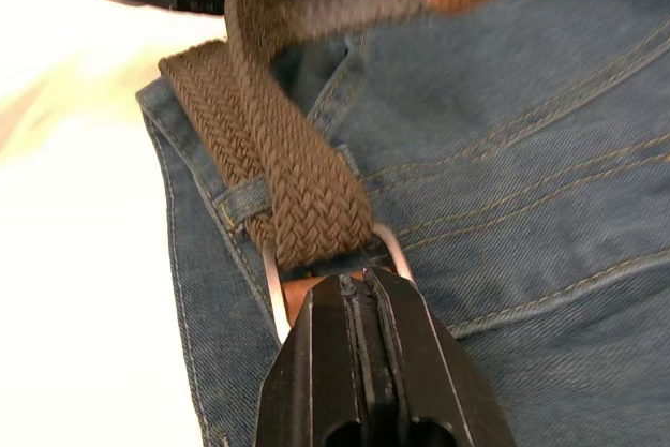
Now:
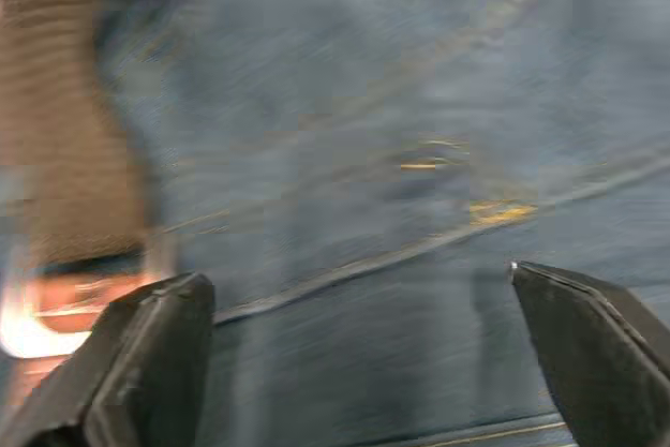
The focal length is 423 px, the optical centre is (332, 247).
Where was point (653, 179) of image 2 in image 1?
out of view
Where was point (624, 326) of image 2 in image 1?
on the gripper
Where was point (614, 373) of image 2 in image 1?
on the gripper
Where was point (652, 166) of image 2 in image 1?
out of view
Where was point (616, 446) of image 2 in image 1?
on the gripper
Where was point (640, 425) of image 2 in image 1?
on the gripper
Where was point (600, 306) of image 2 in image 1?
on the gripper
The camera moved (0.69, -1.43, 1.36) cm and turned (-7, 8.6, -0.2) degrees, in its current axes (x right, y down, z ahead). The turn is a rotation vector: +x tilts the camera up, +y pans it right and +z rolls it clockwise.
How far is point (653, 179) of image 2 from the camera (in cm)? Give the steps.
In image 1: out of view, so can't triangulate
Depth by eye ≈ 13.7 cm
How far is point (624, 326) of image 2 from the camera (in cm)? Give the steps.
In image 1: it moves with the camera, so can't triangulate
Depth by eye ≈ 6.6 cm
